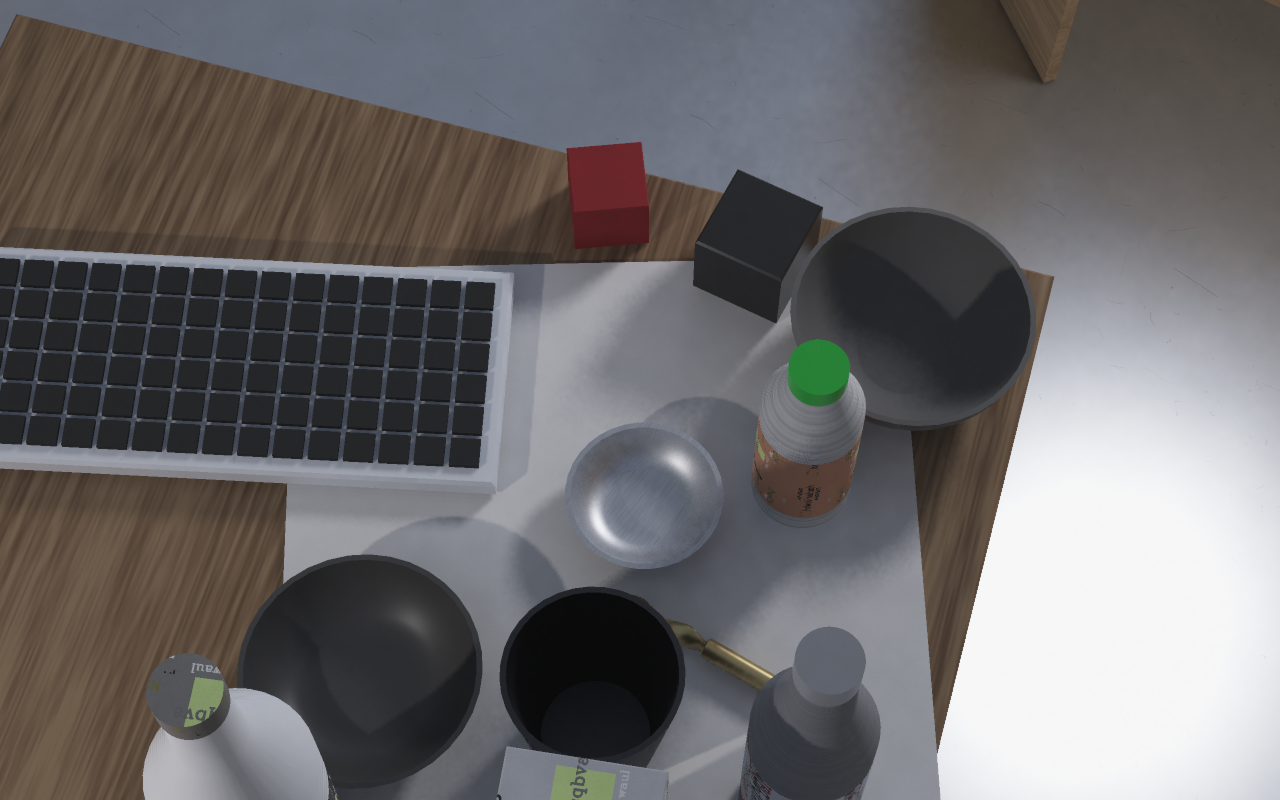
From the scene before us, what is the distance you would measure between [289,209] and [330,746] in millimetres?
323

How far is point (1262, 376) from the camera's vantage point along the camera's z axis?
2.358 metres

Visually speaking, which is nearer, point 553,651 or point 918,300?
point 553,651

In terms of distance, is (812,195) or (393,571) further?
(812,195)

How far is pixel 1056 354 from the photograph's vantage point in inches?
93.21

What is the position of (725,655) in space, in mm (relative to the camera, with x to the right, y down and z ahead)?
(44, 133, 1224)

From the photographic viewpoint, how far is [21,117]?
1377mm

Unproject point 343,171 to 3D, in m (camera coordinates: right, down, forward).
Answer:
(-0.171, -0.132, 1.362)

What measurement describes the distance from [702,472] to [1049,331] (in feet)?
3.874

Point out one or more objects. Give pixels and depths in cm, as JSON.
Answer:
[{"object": "bottle", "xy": [808, 436], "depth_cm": 116.9}, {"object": "bowl", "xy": [368, 664], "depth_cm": 123.0}]

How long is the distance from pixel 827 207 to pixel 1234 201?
42.1 centimetres

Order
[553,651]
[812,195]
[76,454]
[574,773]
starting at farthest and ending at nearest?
[812,195], [76,454], [553,651], [574,773]

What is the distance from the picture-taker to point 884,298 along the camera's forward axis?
4.329 ft

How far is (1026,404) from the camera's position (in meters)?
2.344

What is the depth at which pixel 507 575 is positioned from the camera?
4.118 feet

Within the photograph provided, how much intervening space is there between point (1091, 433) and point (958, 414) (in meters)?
1.099

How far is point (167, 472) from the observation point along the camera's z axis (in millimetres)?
1271

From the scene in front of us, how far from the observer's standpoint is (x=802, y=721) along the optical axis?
102.9 centimetres
